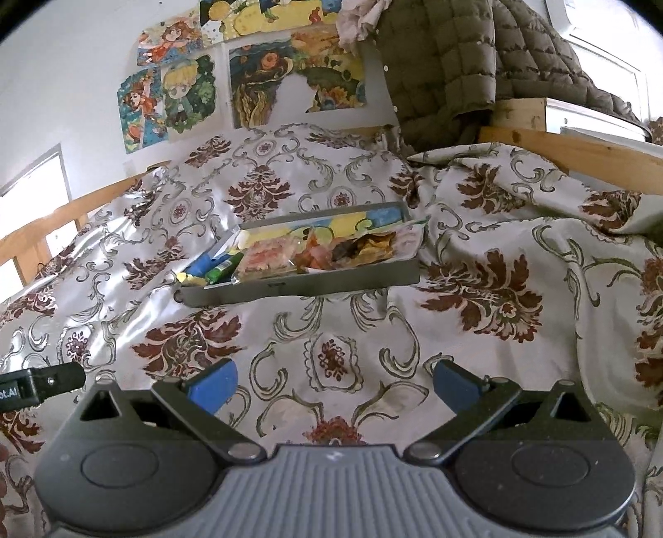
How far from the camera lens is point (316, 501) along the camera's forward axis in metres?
0.042

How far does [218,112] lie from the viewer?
1033mm

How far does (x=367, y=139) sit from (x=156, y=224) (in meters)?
0.741

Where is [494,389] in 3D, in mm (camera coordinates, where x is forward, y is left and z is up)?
(79, -47, -30)

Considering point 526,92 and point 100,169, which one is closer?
point 526,92

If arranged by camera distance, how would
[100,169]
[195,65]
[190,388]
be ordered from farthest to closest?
[100,169]
[195,65]
[190,388]

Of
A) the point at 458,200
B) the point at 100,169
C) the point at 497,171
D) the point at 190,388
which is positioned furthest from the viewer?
the point at 100,169

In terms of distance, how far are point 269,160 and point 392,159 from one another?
0.318 m

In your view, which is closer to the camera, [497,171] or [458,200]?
[497,171]

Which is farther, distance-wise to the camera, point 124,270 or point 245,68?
point 245,68

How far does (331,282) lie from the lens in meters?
0.386

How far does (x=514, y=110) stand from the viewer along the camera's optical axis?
0.487 m

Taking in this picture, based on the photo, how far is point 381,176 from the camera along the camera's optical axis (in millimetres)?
693

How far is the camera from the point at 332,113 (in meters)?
1.059

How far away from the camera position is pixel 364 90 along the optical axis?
1014mm

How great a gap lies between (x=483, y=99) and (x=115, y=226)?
89.5 cm

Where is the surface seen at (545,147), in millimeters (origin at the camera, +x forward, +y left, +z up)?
(393, -356, 238)

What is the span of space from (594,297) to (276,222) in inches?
22.45

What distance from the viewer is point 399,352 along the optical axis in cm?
27.1

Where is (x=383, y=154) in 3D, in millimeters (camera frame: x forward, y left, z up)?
(762, -128, 357)

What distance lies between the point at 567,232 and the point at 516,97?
515 millimetres

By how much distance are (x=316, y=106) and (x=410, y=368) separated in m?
1.111

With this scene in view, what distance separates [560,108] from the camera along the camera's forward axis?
38.8 cm
